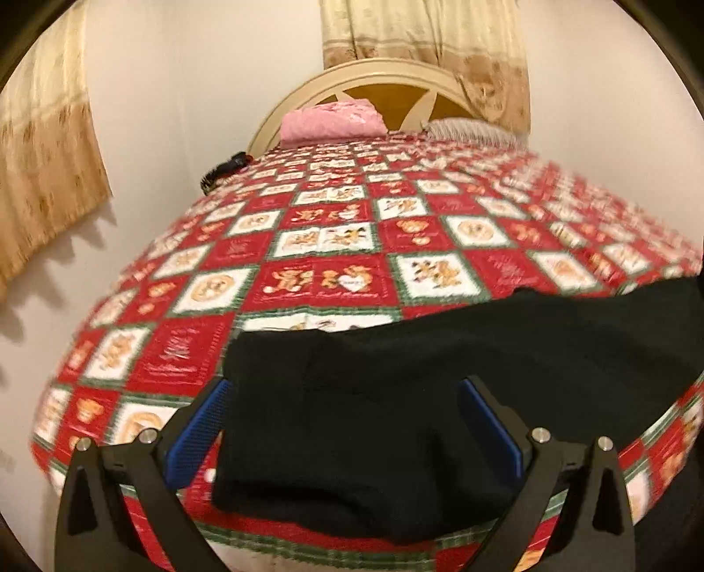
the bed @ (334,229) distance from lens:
37.3 cm
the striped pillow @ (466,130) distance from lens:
120.4 cm
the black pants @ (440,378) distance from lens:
15.3 cm
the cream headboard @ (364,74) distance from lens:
123.5 cm
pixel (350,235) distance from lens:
35.7 cm
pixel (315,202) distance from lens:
47.4 cm
